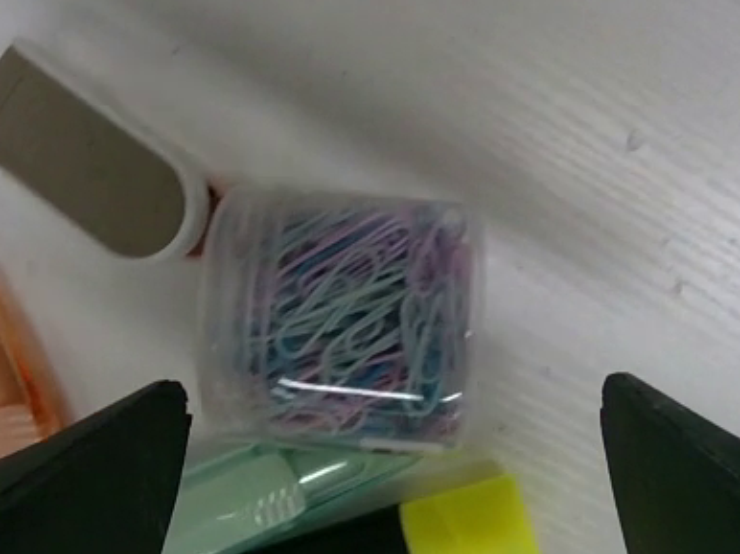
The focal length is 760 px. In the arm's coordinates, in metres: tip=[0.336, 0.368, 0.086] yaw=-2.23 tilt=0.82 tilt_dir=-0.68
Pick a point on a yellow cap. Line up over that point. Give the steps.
Yellow cap: at (468, 533)
Going straight down, the gripper lands at: (394, 384)
Gap right in the picture ≈ 0.018 m
Gap up in the picture ≈ -0.044 m
Picture right, in the arm's axes = (cos(yaw), sin(yaw)) = (cos(-2.23), sin(-2.23)) = (-0.612, -0.790)
Picture up, in the arm's axes = (-sin(yaw), cos(yaw)) = (0.790, -0.612)
Move = gap right * picture right + gap up * picture up = 0.018 * (-0.612, -0.790) + (-0.044) * (0.790, -0.612) = (-0.046, 0.013) m
New position = tip + move = (0.336, 0.368) + (-0.046, 0.013) = (0.290, 0.381) m
Distance to move = sqrt((-0.046)^2 + 0.013^2) = 0.048 m
Lined up before the move (within 0.02 m)? 0.048 >= 0.02, so no
